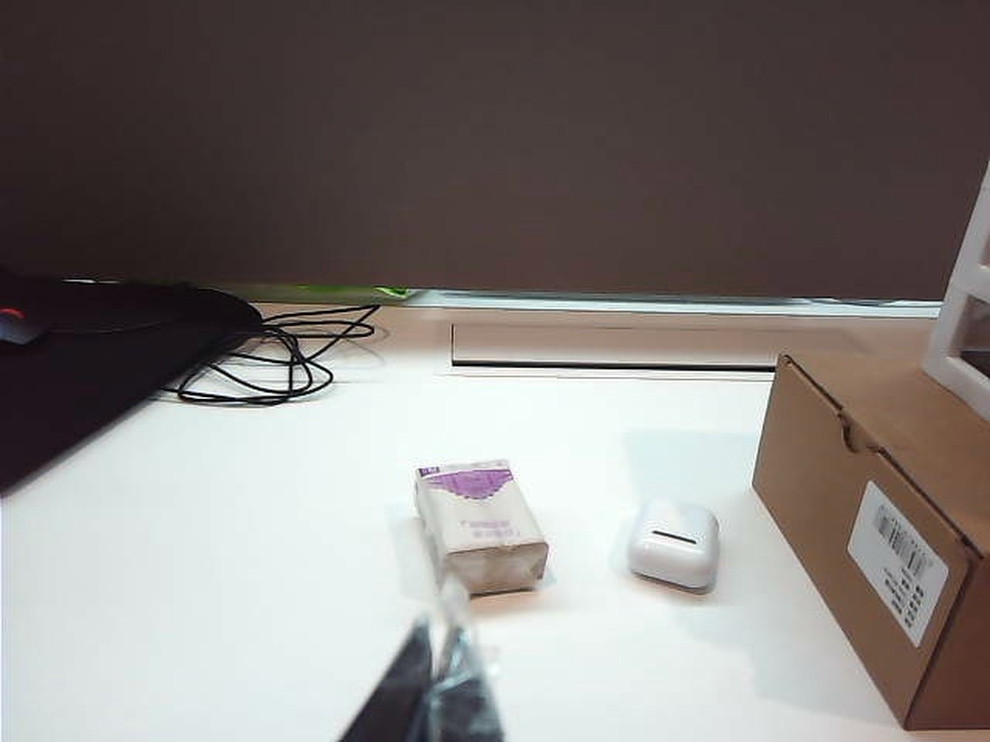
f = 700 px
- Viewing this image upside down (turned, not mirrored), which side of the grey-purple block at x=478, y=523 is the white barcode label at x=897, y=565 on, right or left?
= left
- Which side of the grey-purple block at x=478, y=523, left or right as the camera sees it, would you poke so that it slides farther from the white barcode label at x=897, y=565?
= right
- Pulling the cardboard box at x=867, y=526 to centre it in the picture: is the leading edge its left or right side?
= left
